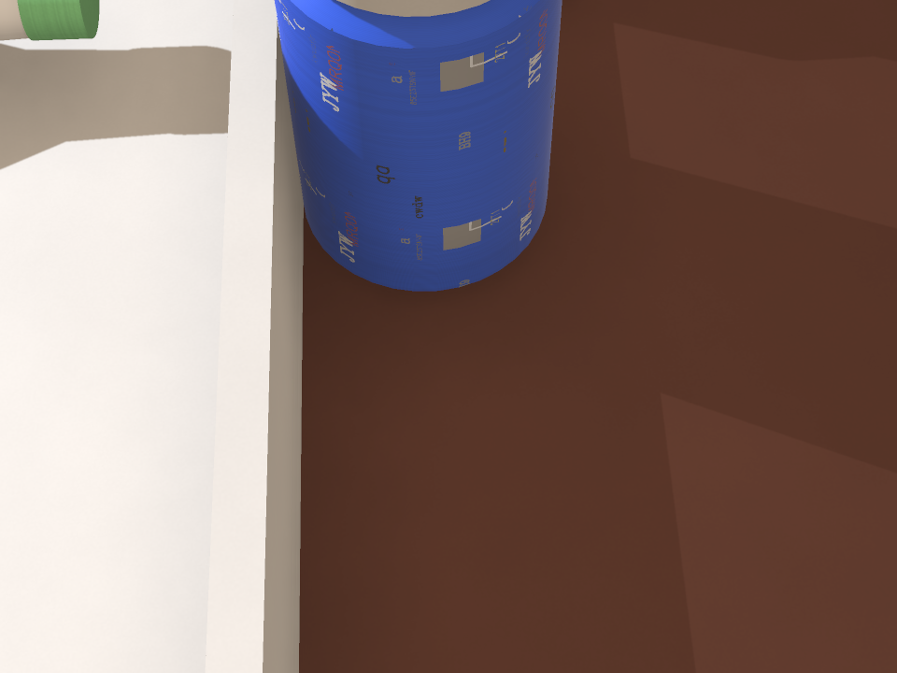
1. which is nearer, the spot at pixel (177, 508) or the spot at pixel (150, 111)
Reply in plain English.
Of the spot at pixel (177, 508) and the spot at pixel (150, 111), the shallower in depth is the spot at pixel (177, 508).
2. what's the real distance the spot at pixel (42, 307) to the spot at pixel (177, 508)
Reply in plain English.
Taking depth into account, the spot at pixel (42, 307) and the spot at pixel (177, 508) are 7.3 cm apart.
3. So how far away from us is the spot at pixel (92, 505) in this picture? Reply in plain English.
The range from the camera to the spot at pixel (92, 505) is 39.6 cm.
4. Between the spot at pixel (92, 505) and the spot at pixel (150, 111), what's the distance? Reply in plain English.
The 3D distance between the spot at pixel (92, 505) and the spot at pixel (150, 111) comes to 12.7 cm.
5. From the camera's point of view, is the spot at pixel (199, 418) more than 70 cm away?
no
6. Tell me how far it is between the spot at pixel (199, 418) and the spot at pixel (40, 432). Reply in plain English.
Straight-line distance, the spot at pixel (199, 418) to the spot at pixel (40, 432): 4.1 cm.
7. Distance of the spot at pixel (42, 307) from camera < 20 cm?
no
